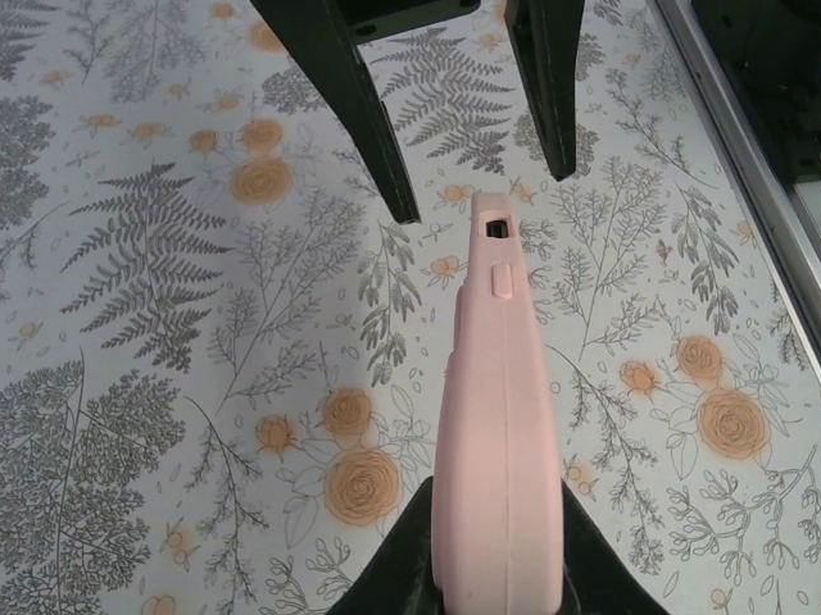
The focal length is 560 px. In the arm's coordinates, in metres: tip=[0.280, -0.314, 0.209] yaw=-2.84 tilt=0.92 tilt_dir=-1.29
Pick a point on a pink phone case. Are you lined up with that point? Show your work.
Pink phone case: pixel (497, 410)
Where the gripper would land if it went straight down: (492, 506)
Offset right in the image ≈ 0.000 m
Offset up in the image ≈ 0.007 m
Image right, in the arm's axes = (cos(yaw), sin(yaw)) = (cos(-2.84), sin(-2.84)) = (-0.955, -0.297)
Image up, in the arm's axes = (-sin(yaw), cos(yaw)) = (0.297, -0.955)
Move = offset right · image right + offset up · image up = 0.000 · (-0.955, -0.297) + 0.007 · (0.297, -0.955) = (0.002, -0.007) m
Target = tip + move = (0.280, -0.314) + (0.002, -0.007) = (0.282, -0.321) m
Length of the move = √(0.002² + (-0.007)²) = 0.007 m
Lined up (within 0.02 m)? 0.007 < 0.02, so yes
